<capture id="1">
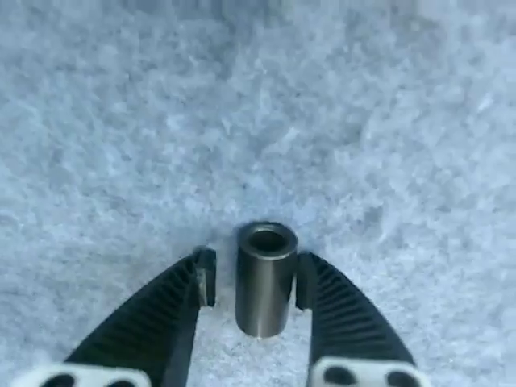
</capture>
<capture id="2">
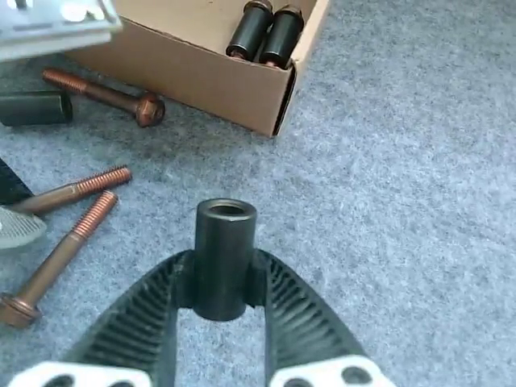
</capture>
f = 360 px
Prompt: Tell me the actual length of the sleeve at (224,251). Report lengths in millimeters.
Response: around 40 millimeters

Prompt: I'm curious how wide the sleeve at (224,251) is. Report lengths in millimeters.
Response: around 18 millimeters

